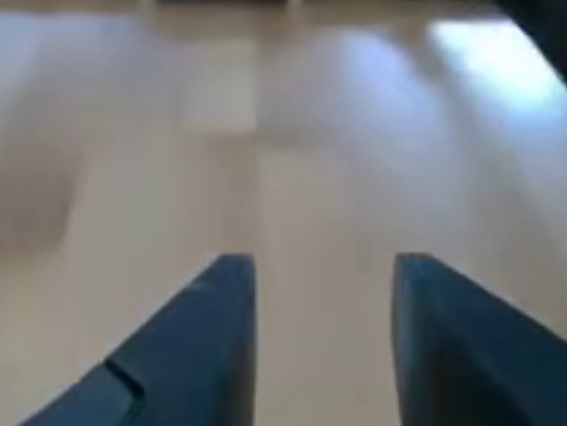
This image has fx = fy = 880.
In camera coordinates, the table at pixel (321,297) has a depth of 0.39 meters.
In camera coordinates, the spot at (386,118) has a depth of 0.51 meters.
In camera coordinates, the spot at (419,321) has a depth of 0.09 meters.
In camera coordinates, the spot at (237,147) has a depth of 0.48 meters.
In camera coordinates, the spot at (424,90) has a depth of 0.54 meters.
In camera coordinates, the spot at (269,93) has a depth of 0.53 meters.
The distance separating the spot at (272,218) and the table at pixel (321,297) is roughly 0.06 meters.
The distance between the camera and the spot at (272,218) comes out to 0.43 meters.
